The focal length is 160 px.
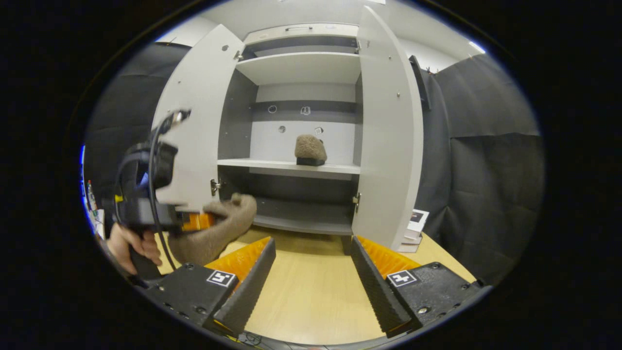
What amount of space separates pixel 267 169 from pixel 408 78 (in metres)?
0.68

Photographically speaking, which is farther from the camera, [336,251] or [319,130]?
[319,130]

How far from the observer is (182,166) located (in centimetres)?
31.0

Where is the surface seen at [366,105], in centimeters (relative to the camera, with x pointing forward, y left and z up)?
(35.0, -14.3, 21.8)

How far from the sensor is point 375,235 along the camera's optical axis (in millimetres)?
239

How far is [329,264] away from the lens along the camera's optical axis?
40.5cm

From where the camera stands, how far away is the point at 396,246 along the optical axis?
172 millimetres

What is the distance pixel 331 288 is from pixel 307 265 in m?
0.12

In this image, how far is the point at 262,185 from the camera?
2.393ft

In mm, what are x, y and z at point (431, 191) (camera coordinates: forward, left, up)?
(875, -858, -100)

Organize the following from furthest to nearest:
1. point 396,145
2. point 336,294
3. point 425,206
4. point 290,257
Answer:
1. point 425,206
2. point 290,257
3. point 336,294
4. point 396,145

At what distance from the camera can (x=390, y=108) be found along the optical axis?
203mm

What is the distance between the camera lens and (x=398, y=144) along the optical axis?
0.620 feet

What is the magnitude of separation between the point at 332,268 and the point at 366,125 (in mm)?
457

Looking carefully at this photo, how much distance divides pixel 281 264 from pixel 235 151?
1.700 feet

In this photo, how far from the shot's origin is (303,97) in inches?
25.34

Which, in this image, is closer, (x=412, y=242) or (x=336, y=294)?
(x=336, y=294)

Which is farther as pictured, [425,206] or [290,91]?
[425,206]

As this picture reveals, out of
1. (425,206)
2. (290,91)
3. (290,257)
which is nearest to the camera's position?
(290,257)

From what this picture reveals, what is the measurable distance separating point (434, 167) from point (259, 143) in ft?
3.71

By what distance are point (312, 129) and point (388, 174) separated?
526 mm

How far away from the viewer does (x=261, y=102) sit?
2.203 ft

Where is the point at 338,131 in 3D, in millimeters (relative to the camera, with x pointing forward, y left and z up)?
(655, -120, 241)
